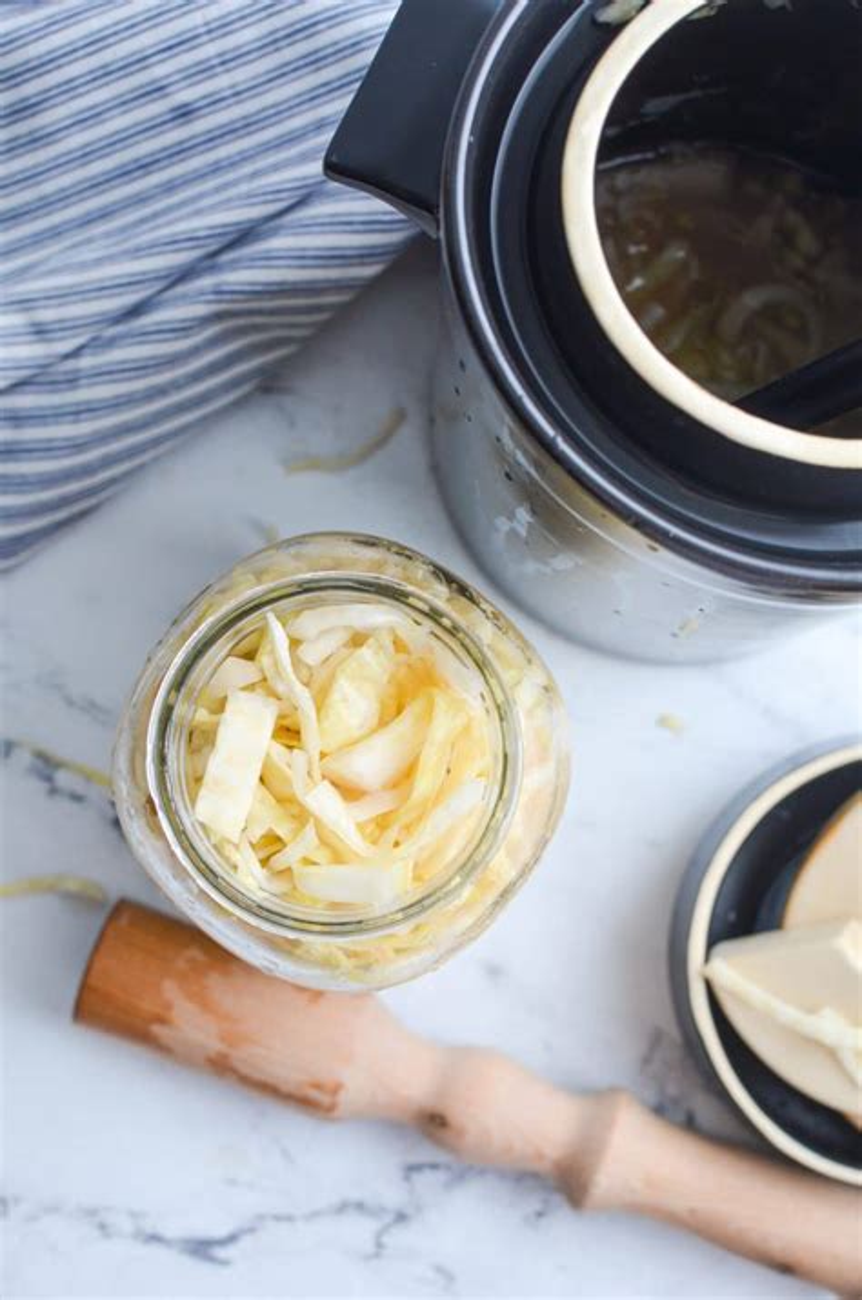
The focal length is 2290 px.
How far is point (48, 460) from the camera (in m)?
0.577
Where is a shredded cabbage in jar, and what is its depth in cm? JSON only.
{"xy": [339, 755], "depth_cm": 51.9}
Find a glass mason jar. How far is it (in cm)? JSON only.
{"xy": [353, 926], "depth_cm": 50.4}
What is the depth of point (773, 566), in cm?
46.5
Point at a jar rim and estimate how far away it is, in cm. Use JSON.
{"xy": [190, 688], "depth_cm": 51.9}
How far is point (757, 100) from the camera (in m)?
0.524
